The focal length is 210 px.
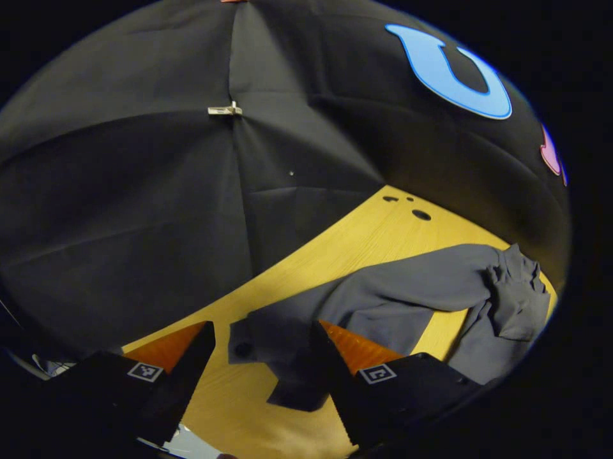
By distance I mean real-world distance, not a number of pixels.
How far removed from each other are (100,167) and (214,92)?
374mm

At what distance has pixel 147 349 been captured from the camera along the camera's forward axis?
0.236 ft

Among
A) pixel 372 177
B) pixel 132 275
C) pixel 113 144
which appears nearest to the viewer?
pixel 113 144

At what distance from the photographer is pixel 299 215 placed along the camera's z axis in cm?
68.2

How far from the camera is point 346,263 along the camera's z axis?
1.019ft

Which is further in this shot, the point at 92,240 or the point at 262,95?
the point at 262,95

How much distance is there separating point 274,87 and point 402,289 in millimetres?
643

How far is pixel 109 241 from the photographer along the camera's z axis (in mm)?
341

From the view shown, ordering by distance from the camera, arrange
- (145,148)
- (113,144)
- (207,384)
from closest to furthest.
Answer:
(207,384)
(113,144)
(145,148)

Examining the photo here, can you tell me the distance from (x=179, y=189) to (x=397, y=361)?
57.6 centimetres

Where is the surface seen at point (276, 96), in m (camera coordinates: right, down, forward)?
(-0.064, -0.449, 0.482)

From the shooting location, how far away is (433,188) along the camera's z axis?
1.694 ft

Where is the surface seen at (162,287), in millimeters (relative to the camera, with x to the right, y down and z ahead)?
(-437, 207, 493)

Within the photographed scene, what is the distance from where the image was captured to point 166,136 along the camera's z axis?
37.0 centimetres

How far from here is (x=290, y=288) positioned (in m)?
0.25

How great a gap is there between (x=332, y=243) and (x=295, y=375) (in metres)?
0.25

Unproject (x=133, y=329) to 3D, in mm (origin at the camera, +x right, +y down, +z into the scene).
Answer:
(-558, 395, 420)

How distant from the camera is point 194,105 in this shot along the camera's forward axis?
1.248ft

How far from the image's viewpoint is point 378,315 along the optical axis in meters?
0.21

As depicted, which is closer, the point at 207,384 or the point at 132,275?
the point at 207,384

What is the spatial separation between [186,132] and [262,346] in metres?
0.55

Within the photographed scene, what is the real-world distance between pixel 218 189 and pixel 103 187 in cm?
33.1

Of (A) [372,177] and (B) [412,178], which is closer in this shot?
(B) [412,178]
